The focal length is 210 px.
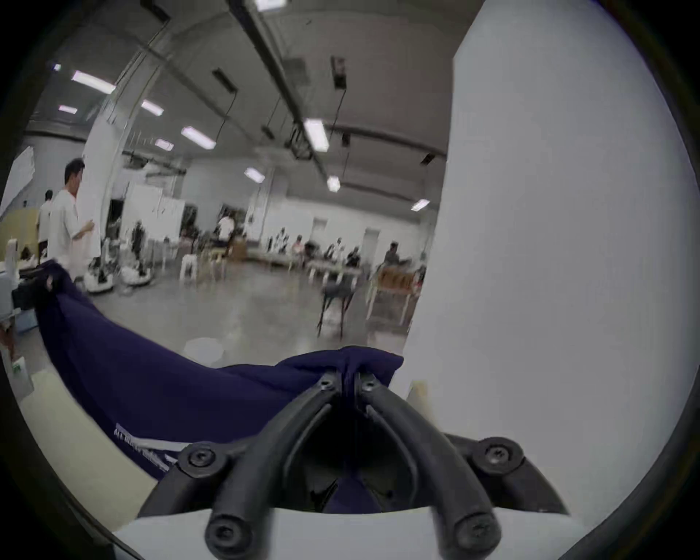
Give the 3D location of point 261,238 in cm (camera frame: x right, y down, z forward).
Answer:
(-301.6, -144.4, 658.1)

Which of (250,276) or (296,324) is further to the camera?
(250,276)

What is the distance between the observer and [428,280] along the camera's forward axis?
101.9 cm

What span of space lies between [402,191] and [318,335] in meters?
5.610

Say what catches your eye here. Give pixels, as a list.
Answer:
- cloth (346,365)

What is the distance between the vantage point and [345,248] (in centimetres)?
658.8

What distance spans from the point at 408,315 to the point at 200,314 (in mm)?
4158

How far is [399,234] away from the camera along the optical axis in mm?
6549

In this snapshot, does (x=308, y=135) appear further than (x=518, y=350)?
Yes

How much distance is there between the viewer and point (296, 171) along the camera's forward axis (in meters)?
6.459

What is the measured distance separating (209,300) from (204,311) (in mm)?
525

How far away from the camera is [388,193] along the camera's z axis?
6476 millimetres

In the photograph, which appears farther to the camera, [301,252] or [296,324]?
[301,252]

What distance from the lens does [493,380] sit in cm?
38.2

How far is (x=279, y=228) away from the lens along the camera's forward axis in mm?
6567

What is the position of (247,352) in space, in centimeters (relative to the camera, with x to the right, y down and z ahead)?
(-118.5, 83.6, 212.7)

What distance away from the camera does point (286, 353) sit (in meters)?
2.348

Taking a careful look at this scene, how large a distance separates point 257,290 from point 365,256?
3.524 m
